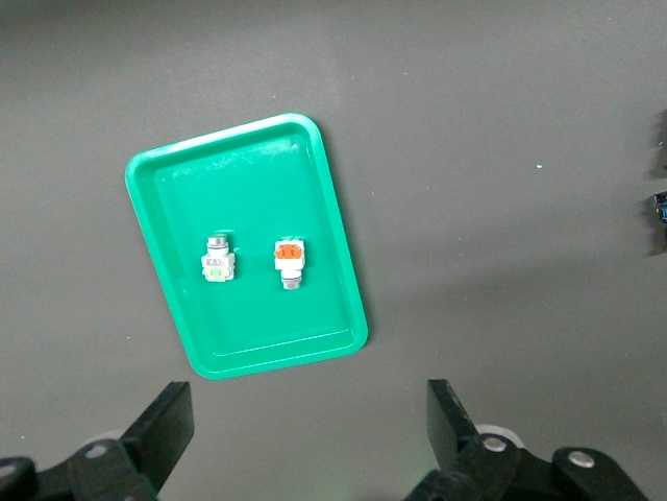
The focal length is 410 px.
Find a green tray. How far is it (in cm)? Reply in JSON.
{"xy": [253, 182], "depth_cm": 54.3}
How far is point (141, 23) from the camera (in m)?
0.504
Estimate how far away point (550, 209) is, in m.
0.529
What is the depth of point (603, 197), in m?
0.522
